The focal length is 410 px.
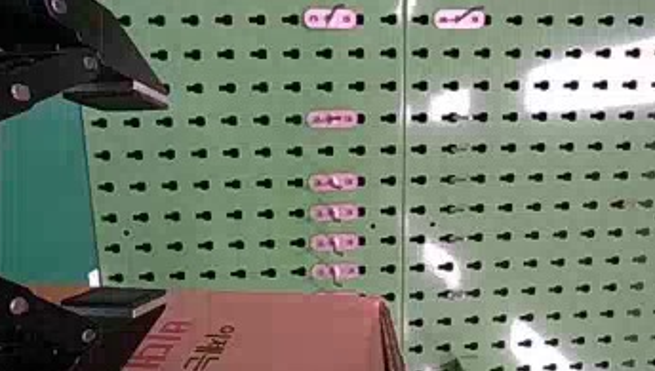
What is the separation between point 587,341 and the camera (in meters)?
0.708

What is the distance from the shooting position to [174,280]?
68.2 cm

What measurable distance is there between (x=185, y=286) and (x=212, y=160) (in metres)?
0.217

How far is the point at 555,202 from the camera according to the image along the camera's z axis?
26.35 inches

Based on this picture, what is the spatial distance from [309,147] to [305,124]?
0.036m

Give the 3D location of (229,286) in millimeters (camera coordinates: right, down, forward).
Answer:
(-163, 169, 686)

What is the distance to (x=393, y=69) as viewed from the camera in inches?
24.89

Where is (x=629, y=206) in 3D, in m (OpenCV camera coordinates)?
(0.509, 0.035, 0.671)

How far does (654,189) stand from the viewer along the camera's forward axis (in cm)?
66.7

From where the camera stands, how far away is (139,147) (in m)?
0.643

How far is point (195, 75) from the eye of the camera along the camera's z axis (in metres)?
0.630

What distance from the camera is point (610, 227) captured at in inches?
26.65

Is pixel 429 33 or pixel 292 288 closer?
pixel 429 33

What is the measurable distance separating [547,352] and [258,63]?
69.9cm

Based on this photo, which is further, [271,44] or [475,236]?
[475,236]

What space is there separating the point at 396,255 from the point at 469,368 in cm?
22.6

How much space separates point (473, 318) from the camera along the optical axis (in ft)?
2.320

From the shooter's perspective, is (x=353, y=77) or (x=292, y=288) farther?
(x=292, y=288)

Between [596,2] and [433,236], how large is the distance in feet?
1.442

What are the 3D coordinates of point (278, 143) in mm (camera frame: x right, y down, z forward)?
(-75, -65, 648)

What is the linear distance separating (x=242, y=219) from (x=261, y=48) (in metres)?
0.267
